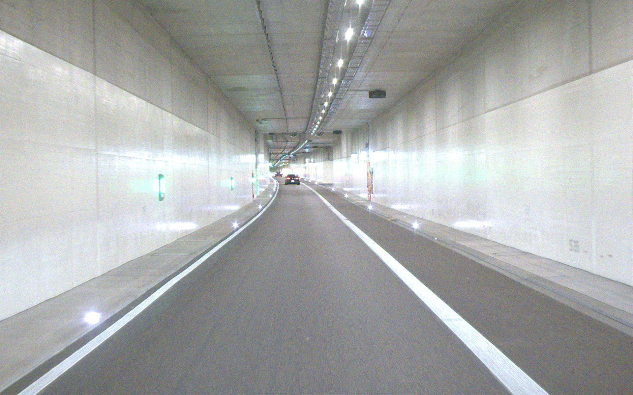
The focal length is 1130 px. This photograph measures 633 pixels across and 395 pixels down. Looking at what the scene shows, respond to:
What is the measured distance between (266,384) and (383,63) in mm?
26339

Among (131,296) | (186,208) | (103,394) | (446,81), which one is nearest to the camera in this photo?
(103,394)

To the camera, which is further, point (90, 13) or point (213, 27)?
point (213, 27)

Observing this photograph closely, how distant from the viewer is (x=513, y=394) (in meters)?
8.18

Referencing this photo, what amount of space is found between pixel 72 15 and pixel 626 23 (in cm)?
755

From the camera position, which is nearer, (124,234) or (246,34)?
(124,234)

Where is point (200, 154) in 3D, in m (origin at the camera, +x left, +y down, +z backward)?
(3.14, -1.09, -31.34)

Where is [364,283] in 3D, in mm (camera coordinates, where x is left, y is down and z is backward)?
(-752, 1339, -16949)

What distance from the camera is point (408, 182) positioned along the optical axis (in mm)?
52140

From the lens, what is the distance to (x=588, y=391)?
832 cm

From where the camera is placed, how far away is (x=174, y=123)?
25.5 metres

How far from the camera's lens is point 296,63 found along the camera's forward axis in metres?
33.4

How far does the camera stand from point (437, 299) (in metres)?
14.8

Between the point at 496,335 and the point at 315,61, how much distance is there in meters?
22.5

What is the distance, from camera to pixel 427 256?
2273cm

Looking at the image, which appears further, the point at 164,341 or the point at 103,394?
the point at 164,341

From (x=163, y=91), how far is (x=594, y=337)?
14.2 meters

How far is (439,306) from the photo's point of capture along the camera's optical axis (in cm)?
1388

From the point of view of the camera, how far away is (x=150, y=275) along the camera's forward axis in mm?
17449

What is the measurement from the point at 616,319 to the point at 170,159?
1372 centimetres

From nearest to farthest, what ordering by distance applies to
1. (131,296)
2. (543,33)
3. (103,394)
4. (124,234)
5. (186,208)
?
(103,394) < (131,296) < (124,234) < (543,33) < (186,208)

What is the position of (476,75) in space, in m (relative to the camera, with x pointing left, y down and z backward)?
(-4.32, -3.14, -30.13)

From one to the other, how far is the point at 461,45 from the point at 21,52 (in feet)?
61.6
